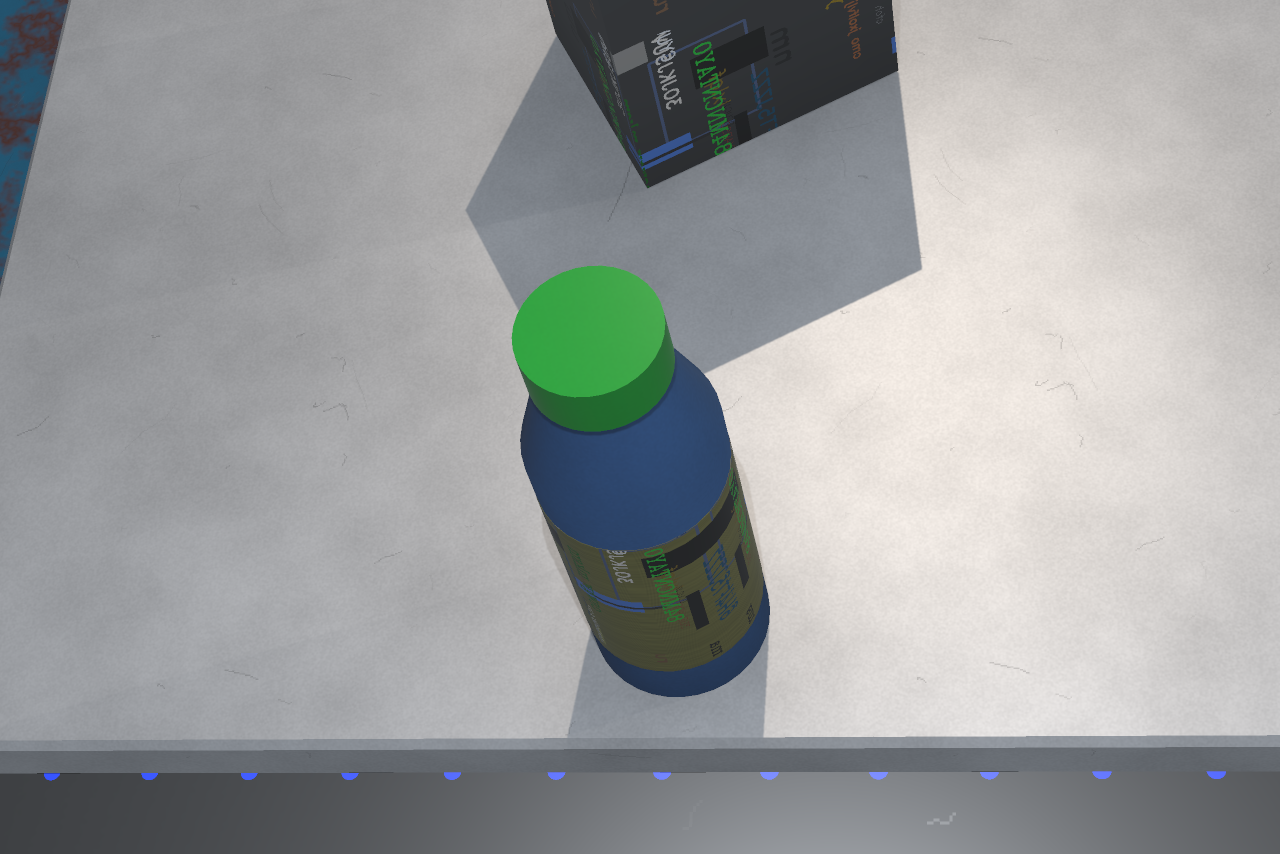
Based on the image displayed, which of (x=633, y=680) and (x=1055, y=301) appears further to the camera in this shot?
(x=1055, y=301)

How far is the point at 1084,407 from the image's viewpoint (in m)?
0.557

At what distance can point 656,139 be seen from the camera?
59.6 centimetres

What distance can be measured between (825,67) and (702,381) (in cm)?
16.6

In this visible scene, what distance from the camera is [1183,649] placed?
0.521 metres

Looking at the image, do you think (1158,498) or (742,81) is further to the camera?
(742,81)

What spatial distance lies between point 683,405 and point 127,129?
0.265 m

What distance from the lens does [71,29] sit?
675mm

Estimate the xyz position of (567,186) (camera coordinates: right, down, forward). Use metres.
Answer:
(-0.020, -0.065, 0.616)

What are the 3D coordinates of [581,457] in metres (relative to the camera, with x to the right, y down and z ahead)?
(-0.012, 0.006, 0.450)

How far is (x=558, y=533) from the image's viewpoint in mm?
479

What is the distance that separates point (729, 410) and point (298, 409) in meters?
0.113

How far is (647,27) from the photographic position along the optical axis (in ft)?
1.839

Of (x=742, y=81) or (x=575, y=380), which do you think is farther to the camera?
(x=742, y=81)

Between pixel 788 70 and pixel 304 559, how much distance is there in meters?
0.179

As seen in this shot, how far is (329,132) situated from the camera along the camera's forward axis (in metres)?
0.639

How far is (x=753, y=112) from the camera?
1.984 ft

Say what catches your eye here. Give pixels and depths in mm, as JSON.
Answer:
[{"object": "bottle", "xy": [638, 484], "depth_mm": 454}]
